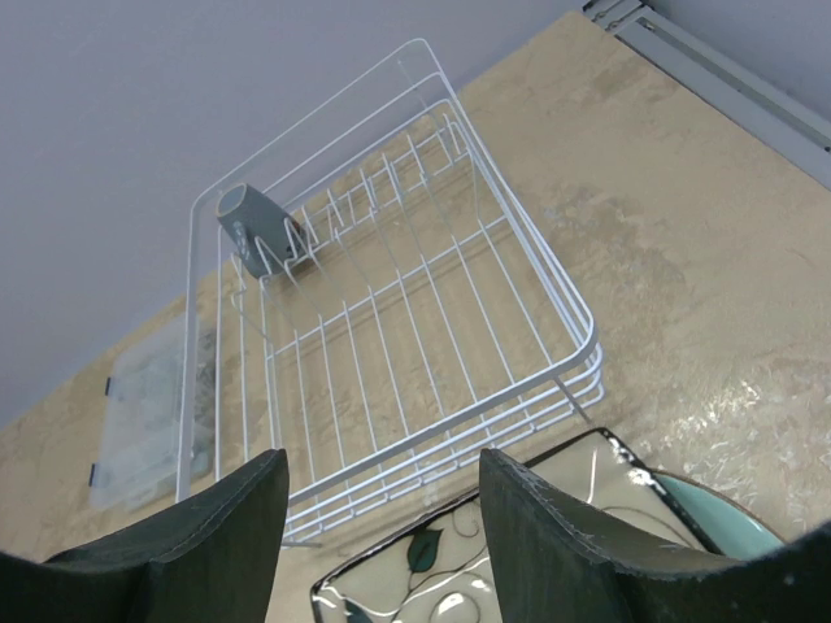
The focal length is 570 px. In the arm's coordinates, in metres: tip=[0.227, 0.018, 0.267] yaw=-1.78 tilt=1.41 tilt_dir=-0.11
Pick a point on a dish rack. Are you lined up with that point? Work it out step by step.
Dish rack: at (407, 353)
Spot straight below the gripper: (629, 607)
Offset right in the picture ≈ -0.135 m
Offset up in the picture ≈ 0.222 m
Picture right, in the arm's axes = (cos(yaw), sin(yaw)) = (cos(-1.78), sin(-1.78)) = (-0.208, -0.978)
Picture up, in the arm's axes = (-sin(yaw), cos(yaw)) = (0.978, -0.208)
Move = offset right * picture right + offset up * picture up = -0.135 * (-0.208, -0.978) + 0.222 * (0.978, -0.208) = (0.245, 0.086) m
Target = tip + move = (0.227, 0.018) + (0.245, 0.086) = (0.472, 0.104) m
Length of the move = sqrt(0.245^2 + 0.086^2) = 0.260 m
Lined up (within 0.02 m)? 0.260 >= 0.02, so no
